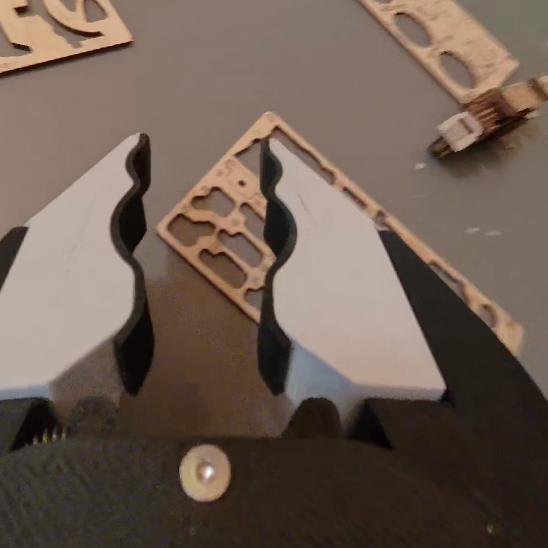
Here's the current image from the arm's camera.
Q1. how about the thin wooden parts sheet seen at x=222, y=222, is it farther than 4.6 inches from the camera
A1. Yes

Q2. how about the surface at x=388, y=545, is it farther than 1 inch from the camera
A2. Yes

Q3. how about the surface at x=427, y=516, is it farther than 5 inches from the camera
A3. No

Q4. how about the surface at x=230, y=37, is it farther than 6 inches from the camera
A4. Yes

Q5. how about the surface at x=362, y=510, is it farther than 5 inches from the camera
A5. No

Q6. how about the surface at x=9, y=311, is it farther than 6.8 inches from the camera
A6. No

